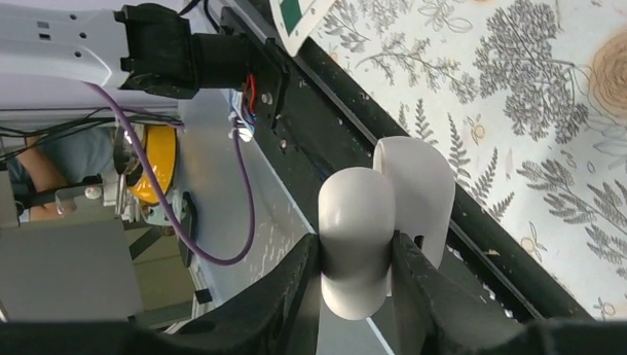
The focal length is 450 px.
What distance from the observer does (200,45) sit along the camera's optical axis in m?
0.50

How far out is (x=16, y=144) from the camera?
0.80 meters

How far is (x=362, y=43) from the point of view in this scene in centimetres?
35.9

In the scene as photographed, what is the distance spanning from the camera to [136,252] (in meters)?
2.59

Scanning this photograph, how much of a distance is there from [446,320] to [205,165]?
735mm

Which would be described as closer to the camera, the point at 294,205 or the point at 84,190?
the point at 294,205

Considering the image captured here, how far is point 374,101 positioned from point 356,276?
239 mm

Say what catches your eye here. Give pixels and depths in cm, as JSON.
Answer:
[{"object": "charging case", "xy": [361, 220], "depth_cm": 12.7}, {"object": "dark rail", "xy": [330, 127], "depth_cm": 40.7}]

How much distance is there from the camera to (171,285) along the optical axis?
2596mm

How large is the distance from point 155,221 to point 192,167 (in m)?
0.29

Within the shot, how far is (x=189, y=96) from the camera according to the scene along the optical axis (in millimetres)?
514

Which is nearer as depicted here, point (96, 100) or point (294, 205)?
point (294, 205)

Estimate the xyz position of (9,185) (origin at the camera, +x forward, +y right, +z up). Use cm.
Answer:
(83.6, -53.3, -1.5)

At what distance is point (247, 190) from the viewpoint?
1.918 ft

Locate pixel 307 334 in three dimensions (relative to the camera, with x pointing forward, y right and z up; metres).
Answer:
(0.101, -0.001, -0.036)

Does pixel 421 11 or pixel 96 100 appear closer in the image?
pixel 421 11

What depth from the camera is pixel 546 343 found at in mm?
31

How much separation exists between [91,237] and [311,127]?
2.37 meters
